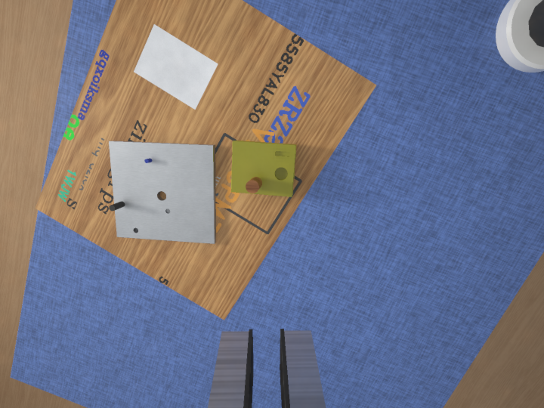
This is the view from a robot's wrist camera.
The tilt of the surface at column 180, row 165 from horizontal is 0 degrees.
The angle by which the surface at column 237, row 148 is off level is 0 degrees.
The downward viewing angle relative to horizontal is 76 degrees.
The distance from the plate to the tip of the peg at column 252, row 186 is 3 centimetres.
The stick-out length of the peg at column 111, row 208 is 2 centimetres.
